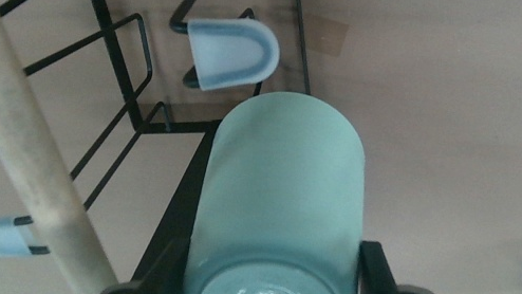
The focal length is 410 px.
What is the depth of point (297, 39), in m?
0.272
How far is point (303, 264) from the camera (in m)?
0.120
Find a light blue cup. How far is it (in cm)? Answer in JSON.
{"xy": [272, 278], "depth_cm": 12.2}
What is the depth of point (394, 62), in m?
0.277
